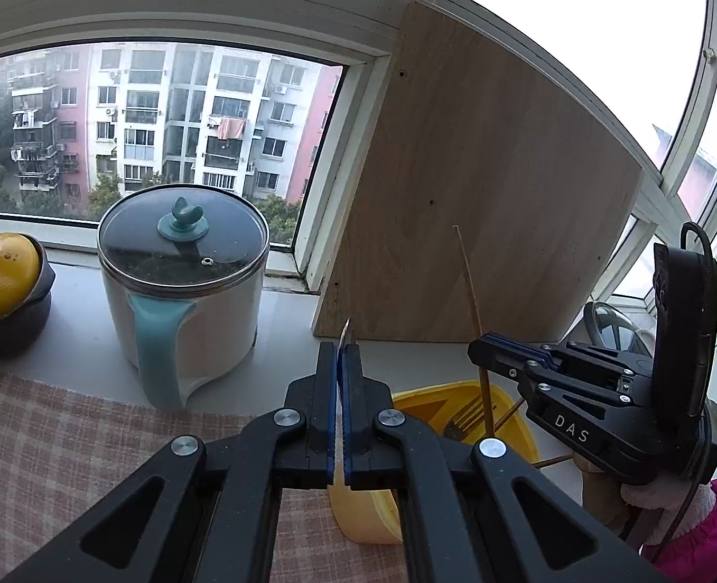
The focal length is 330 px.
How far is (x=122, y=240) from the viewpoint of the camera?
0.222 metres

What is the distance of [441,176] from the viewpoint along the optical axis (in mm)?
334

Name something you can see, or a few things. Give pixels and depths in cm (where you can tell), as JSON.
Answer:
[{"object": "checked cloth", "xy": [45, 455]}, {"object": "wooden board", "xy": [484, 201], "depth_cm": 36.5}, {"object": "fork", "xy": [468, 415], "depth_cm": 26.8}, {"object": "white electric pot", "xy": [183, 280], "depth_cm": 21.7}, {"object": "container", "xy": [420, 397], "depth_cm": 23.8}, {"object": "chopstick", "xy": [468, 280]}]

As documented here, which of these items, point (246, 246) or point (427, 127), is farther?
point (427, 127)

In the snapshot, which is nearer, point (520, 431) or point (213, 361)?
point (520, 431)

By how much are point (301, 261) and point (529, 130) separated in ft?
1.194

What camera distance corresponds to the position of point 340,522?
0.806ft

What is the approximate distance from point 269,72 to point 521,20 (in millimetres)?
380

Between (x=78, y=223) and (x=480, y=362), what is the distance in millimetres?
554

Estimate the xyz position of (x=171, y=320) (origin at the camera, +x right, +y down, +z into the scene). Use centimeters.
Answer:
(-13.1, 2.3, 20.3)

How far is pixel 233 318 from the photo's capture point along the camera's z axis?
0.274 meters

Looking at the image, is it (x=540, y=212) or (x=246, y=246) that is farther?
(x=540, y=212)

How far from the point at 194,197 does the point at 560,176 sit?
0.467 metres

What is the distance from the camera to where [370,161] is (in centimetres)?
30.9

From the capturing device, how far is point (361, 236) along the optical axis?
13.99 inches

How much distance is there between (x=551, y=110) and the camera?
1.023 ft

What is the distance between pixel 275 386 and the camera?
1.144ft

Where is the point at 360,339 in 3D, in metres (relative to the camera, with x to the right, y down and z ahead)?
(0.003, 0.067, 0.449)
